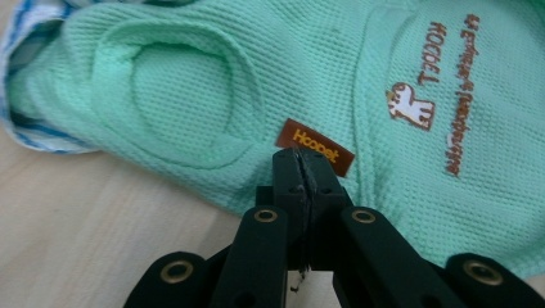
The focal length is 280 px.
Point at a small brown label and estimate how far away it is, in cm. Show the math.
Position in the image: (297, 136)
Opposite edges: (281, 131), (349, 163)
Size in pixels = √((349 − 281)² + (163 − 131)²) = 75 px
True size ≈ 2.8 cm
Distance from the camera = focal length × true size / size in pixels = 280 × 2.8 / 75 = 10.5 cm
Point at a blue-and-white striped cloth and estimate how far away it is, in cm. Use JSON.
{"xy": [39, 16], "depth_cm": 11.3}
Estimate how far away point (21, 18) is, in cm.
11.1
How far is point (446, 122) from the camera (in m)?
0.131
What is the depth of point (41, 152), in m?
0.113
